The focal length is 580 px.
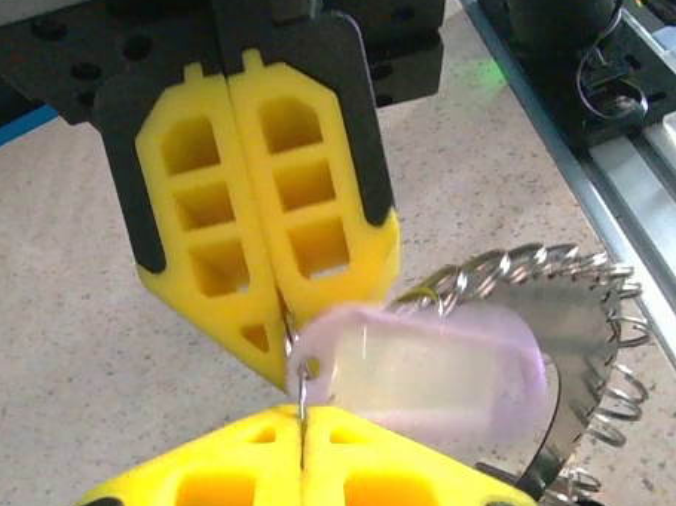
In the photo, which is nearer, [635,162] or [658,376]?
[658,376]

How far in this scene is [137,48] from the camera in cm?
11.0

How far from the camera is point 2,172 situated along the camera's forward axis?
65.0 centimetres

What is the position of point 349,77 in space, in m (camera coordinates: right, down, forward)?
(0.002, -0.032, 0.104)

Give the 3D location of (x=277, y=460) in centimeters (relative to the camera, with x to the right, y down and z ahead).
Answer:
(-0.8, 2.6, 7.3)

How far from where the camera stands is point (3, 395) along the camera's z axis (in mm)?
426

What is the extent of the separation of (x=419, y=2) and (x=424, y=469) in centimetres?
10.5

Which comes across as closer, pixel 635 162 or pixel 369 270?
pixel 369 270

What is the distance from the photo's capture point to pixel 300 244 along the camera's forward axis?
11.0cm

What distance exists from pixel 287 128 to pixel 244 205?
0.69 inches

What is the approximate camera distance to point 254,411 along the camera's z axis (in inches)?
13.17

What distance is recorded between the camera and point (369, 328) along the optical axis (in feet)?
0.341

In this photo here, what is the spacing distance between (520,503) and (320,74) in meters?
0.074

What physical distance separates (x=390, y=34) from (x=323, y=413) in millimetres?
97

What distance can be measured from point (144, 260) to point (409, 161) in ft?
1.029

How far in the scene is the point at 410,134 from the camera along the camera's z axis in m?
0.416

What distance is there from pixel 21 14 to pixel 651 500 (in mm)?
272

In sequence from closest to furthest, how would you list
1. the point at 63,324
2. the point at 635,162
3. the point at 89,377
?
the point at 635,162, the point at 89,377, the point at 63,324

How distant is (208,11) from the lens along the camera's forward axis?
0.108m

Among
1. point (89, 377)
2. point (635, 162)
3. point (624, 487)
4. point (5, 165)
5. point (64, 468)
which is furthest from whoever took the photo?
point (5, 165)

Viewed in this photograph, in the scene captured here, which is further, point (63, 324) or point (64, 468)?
point (63, 324)

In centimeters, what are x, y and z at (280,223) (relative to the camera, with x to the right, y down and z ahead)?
(-1.1, -0.6, 10.6)

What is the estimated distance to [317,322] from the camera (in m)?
0.104
